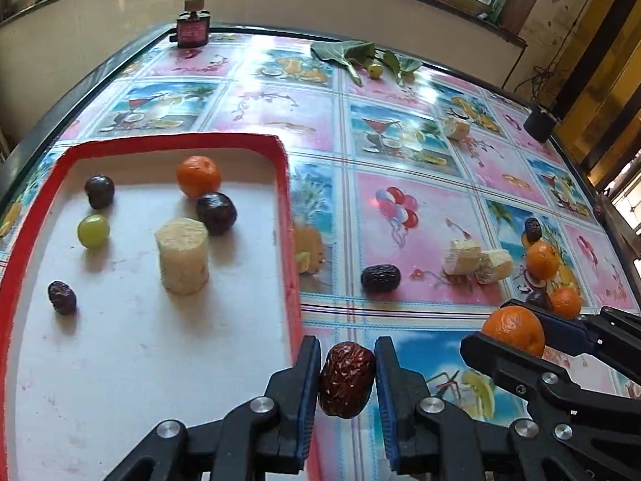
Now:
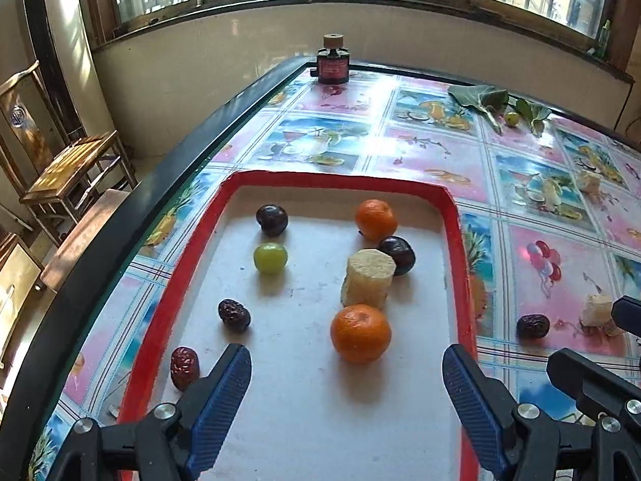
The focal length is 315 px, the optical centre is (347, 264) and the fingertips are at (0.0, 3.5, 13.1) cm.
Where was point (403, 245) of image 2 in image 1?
[223, 201]
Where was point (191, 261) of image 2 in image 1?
[26, 247]
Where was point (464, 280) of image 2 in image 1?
[287, 232]
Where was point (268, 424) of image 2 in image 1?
[92, 409]
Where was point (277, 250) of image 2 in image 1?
[99, 222]
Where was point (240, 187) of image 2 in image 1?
[76, 162]
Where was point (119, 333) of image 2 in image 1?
out of view
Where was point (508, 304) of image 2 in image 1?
[351, 256]
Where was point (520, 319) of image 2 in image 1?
[364, 271]
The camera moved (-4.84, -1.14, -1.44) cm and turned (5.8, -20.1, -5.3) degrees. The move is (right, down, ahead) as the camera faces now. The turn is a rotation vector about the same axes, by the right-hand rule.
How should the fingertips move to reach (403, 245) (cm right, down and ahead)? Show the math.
In image 1: (223, 201)
Lens distortion: too large to triangulate
Depth ~ 22.1 cm
Right of the camera = (x - centre x) * depth / focal length = (403 - 347) * 22.1 / 315 = 3.9 cm
Down from the camera = (y - centre y) * depth / focal length = (245 - 264) * 22.1 / 315 = -1.3 cm
Offset = (right, down, depth) - fingertips = (3.9, -1.3, 22.1) - (0.0, 3.5, 13.1) = (3.9, -4.8, 9.0) cm
Between the fingers? no
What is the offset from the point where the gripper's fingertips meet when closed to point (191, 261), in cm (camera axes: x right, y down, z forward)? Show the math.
In image 1: (26, 247)
Lens distortion: too large to triangulate
Depth ~ 21.9 cm
Right of the camera ~ -11.8 cm
Down from the camera ~ -0.2 cm
Offset = (right, down, depth) - fingertips = (-11.8, -0.2, 21.9) - (0.0, 3.5, 13.1) = (-11.8, -3.7, 8.8) cm
Between the fingers? no
